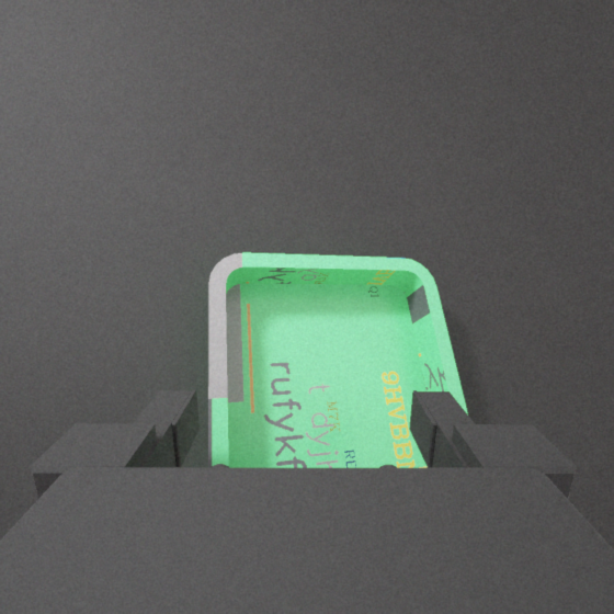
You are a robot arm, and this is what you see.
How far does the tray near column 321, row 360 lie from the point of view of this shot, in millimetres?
About 178 mm.
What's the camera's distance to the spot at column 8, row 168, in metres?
About 0.179 m from the camera.
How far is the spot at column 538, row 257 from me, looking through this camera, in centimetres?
Estimated at 24.5 cm.
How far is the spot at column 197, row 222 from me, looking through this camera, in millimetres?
The camera is 193 mm from the spot at column 197, row 222.
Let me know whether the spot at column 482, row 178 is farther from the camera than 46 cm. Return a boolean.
false
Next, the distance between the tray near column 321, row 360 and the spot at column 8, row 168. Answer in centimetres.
Straight line: 18.6 cm.
